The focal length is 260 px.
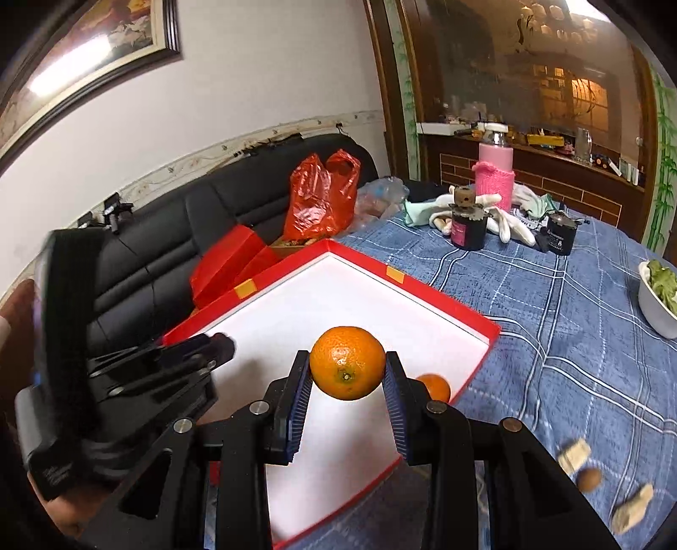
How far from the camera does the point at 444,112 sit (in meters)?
1.20

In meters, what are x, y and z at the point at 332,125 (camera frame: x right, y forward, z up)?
(-0.083, 1.386, 1.027)

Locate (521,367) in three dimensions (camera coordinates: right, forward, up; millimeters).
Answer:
(158, 189, -69)

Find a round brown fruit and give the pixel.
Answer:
(589, 479)

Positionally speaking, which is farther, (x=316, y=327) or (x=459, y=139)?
(x=459, y=139)

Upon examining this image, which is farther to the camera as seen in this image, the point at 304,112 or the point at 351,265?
the point at 304,112

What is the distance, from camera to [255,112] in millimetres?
1081

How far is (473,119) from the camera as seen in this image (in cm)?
103.5

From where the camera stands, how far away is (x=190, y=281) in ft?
2.99

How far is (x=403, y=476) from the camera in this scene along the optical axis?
151 mm

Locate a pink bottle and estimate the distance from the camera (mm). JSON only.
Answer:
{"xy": [495, 177], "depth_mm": 379}

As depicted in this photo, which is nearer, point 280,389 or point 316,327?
point 280,389

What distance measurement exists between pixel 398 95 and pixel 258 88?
33.43 inches

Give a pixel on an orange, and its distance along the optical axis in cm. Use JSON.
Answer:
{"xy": [347, 363], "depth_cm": 10.2}

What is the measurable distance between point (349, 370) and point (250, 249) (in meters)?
0.76

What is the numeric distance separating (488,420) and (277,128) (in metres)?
1.52

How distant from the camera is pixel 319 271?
1.166ft

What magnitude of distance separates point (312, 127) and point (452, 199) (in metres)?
1.30

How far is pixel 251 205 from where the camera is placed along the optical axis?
1069 mm

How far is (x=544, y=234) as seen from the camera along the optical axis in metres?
0.33
